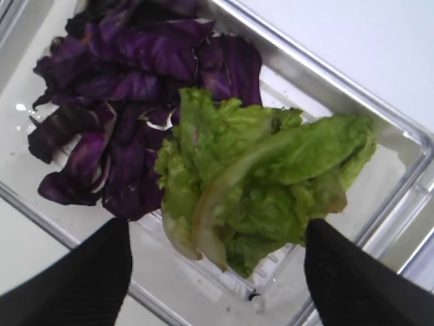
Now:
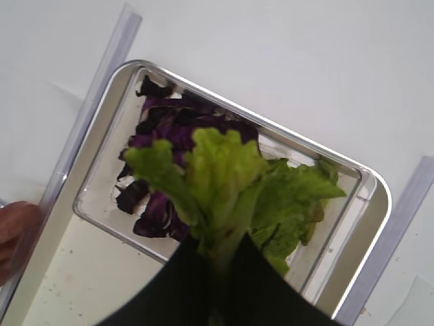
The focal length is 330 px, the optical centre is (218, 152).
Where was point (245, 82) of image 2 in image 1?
out of view
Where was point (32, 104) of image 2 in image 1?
out of view
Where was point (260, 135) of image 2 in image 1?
[264, 67]
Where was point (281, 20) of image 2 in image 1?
out of view
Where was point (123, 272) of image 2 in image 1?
[31, 247]
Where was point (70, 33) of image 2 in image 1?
out of view
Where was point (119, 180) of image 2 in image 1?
[35, 108]
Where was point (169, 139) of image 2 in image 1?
[115, 46]
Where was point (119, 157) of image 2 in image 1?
[35, 70]
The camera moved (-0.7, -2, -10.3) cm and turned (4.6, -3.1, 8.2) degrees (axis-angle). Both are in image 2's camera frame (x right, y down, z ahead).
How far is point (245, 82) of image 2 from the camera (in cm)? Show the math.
In image 1: out of view, so can't triangulate
Depth ≈ 29.6 cm
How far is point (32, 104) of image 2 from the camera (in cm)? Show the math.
In image 1: out of view, so can't triangulate
Depth ≈ 32.5 cm
